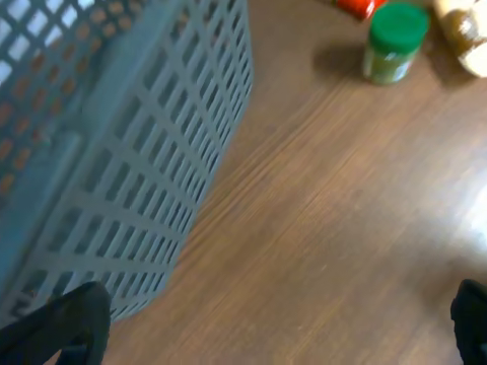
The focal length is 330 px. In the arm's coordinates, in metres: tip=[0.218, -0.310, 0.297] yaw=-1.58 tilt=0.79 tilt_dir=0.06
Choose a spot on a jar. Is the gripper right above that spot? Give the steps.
Jar: at (395, 41)
Spot straight below the gripper: (310, 298)
Error right in the image: about 0.102 m
Error up in the image: about 0.287 m
Image right, in the arm's axes = (cos(yaw), sin(yaw)) = (cos(-1.58), sin(-1.58)) = (-0.009, -1.000)
Image up, in the arm's axes = (-sin(yaw), cos(yaw)) = (1.000, -0.009)
Move = error right * image right + error up * image up = 0.102 * (-0.009, -1.000) + 0.287 * (1.000, -0.009) = (0.286, -0.105) m
Goal = tip + move = (0.218, -0.310) + (0.286, -0.105) = (0.504, -0.415) m
Length of the move = sqrt(0.286^2 + (-0.105)^2) = 0.305 m
Lined up (within 0.02 m)? 0.305 >= 0.02, so no
